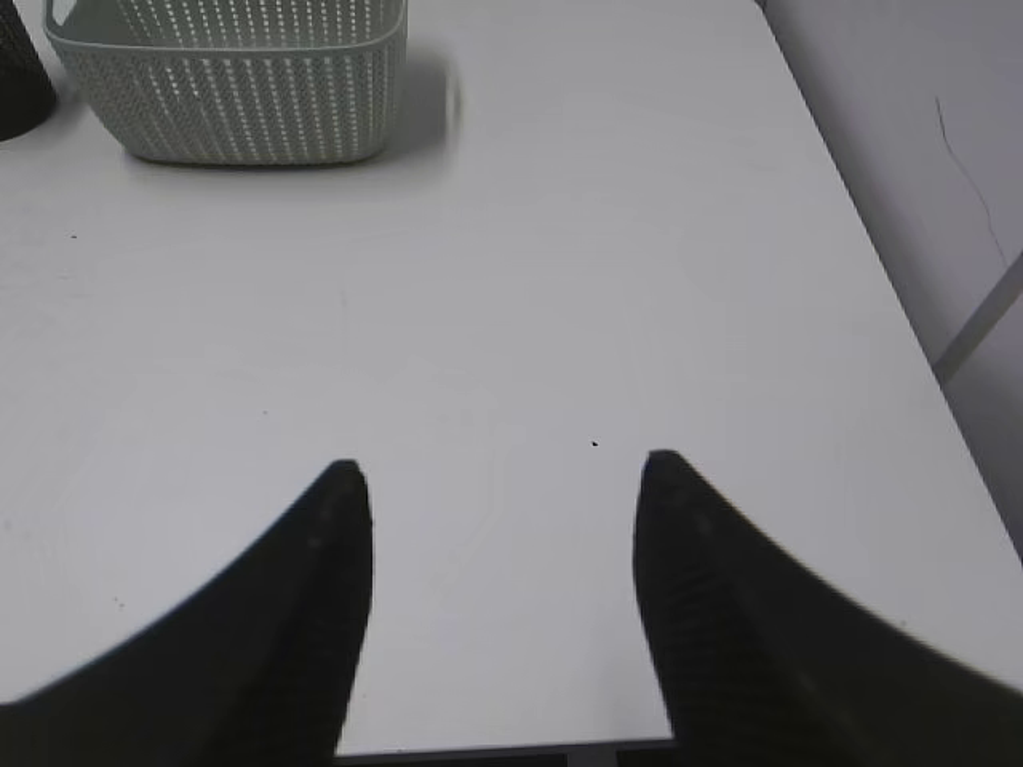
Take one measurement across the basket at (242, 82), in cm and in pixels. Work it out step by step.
Real size ≈ 18.7 cm
Edge pixels: (72, 83), (403, 83)
Size in the image = 403 − 72 = 331 px
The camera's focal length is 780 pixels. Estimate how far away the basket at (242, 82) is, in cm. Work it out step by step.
Distance = focal length × real size ÷ size in the image = 780 × 18.7 ÷ 331 = 44.1 cm
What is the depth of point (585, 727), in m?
0.306
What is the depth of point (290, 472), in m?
0.369
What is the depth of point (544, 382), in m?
0.403
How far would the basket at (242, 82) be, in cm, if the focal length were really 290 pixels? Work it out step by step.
Distance = focal length × real size ÷ size in the image = 290 × 18.7 ÷ 331 = 16.4 cm
